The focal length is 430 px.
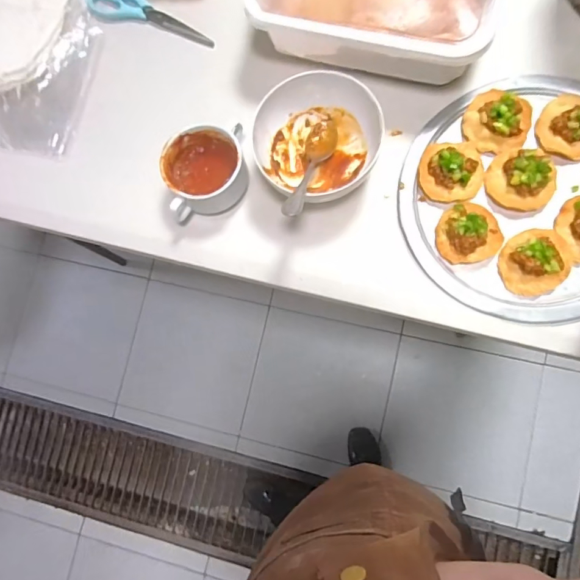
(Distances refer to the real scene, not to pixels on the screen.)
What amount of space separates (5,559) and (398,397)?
1.387m

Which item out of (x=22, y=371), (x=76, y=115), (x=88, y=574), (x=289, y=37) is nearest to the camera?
(x=289, y=37)

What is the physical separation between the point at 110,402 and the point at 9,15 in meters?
1.071

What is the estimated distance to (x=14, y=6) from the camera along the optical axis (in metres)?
0.695

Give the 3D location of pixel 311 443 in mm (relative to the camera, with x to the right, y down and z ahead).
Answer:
(66, 479, 1288)

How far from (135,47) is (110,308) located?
37.76 inches

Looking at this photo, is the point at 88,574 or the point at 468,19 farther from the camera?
the point at 88,574

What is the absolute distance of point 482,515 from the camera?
46.22 inches

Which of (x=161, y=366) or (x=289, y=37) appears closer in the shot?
(x=289, y=37)

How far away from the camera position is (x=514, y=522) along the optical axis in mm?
1157

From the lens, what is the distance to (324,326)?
1.338 m

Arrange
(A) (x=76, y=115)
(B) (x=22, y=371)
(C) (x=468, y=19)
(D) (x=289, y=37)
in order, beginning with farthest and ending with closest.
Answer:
(B) (x=22, y=371)
(A) (x=76, y=115)
(D) (x=289, y=37)
(C) (x=468, y=19)

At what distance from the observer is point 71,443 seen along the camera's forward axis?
141.8 centimetres

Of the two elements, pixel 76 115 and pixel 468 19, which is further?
pixel 76 115

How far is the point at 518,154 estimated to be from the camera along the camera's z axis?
0.539 metres

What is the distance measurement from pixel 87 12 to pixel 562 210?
741 millimetres

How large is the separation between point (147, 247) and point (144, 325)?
893mm

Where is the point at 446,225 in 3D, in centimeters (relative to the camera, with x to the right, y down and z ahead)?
(19.5, -7.7, 53.9)

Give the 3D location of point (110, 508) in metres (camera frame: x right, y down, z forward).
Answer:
(-0.588, 0.722, 1.360)

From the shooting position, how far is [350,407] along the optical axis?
129.4 centimetres

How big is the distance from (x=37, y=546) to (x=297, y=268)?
144.2cm

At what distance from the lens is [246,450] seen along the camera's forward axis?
50.27 inches

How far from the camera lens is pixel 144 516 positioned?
133.4 cm
